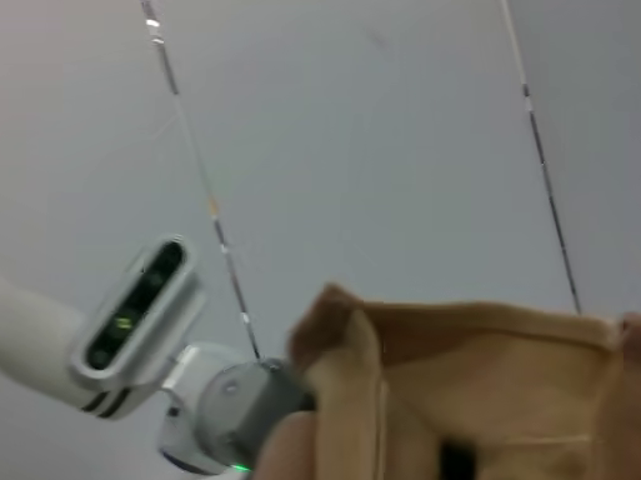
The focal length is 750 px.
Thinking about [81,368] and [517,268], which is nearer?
[81,368]

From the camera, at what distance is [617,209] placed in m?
0.83

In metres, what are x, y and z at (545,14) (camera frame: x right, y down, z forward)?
(0.243, -0.243, 0.832)

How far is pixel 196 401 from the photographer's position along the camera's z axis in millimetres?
359

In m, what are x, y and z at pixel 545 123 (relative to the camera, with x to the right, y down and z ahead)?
(0.263, -0.136, 0.895)

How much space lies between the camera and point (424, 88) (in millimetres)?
891

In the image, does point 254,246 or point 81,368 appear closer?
point 81,368

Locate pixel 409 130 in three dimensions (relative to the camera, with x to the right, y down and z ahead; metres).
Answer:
(0.104, -0.128, 0.891)

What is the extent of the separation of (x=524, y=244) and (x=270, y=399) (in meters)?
0.68

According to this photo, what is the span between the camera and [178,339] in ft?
1.20

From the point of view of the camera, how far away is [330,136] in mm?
870

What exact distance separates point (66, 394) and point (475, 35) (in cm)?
65.4

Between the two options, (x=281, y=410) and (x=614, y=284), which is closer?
(x=281, y=410)

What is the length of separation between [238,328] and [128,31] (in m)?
0.34

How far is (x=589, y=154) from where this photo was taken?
84.2 cm

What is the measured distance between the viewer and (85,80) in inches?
31.79

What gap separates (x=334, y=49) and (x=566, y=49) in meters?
0.25

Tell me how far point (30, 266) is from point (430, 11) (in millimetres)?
530

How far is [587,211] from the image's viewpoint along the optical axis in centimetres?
87.5

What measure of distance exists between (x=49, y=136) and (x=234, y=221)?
8.43 inches

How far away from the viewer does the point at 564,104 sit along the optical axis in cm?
85.3
